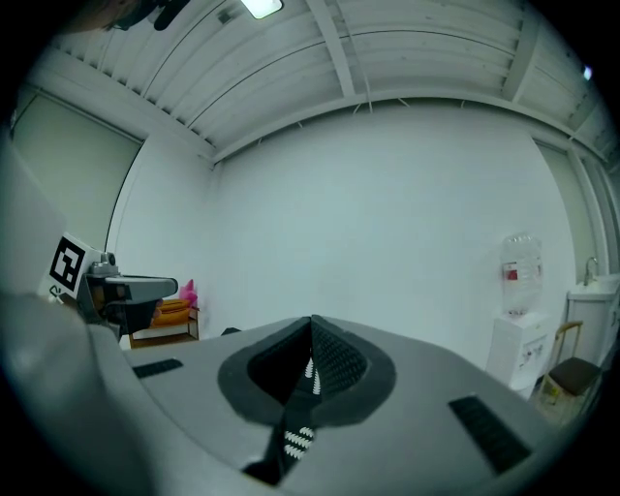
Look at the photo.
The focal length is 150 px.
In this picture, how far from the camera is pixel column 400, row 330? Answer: 71 cm
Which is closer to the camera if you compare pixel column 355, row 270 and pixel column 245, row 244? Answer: Pixel column 355, row 270
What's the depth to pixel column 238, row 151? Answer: 169 cm
